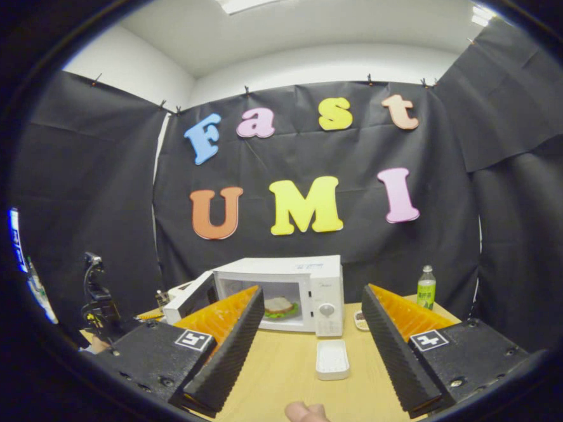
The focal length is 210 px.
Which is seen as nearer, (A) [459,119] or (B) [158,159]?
(A) [459,119]

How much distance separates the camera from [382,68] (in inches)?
45.34

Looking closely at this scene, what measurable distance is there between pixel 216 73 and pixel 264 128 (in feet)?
4.813

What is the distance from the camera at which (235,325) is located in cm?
9.7

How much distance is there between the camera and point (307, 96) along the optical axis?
1.075 meters

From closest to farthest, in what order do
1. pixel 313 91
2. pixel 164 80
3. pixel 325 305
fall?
pixel 325 305
pixel 313 91
pixel 164 80

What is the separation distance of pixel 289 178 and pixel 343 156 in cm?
31.0

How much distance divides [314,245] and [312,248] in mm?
20

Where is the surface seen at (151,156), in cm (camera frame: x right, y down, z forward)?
(-83.1, -37.6, 104.3)

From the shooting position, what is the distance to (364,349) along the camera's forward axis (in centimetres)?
39.8

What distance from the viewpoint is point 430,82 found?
0.851 meters

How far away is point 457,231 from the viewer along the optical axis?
28.39 inches

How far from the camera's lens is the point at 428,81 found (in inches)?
33.71

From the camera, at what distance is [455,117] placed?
0.717 meters

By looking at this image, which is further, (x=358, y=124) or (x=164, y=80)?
(x=164, y=80)

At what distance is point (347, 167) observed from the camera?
96.0cm

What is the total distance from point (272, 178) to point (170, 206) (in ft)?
2.015

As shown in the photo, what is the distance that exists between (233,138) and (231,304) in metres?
1.143

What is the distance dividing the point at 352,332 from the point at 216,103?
61.49 inches

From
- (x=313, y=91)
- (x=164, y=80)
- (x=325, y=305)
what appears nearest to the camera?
(x=325, y=305)

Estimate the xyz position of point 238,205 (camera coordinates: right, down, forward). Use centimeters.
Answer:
(-22.7, -3.3, 104.8)

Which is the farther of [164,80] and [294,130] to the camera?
[164,80]

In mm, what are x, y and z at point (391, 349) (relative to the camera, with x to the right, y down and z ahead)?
(52, 81, 68)
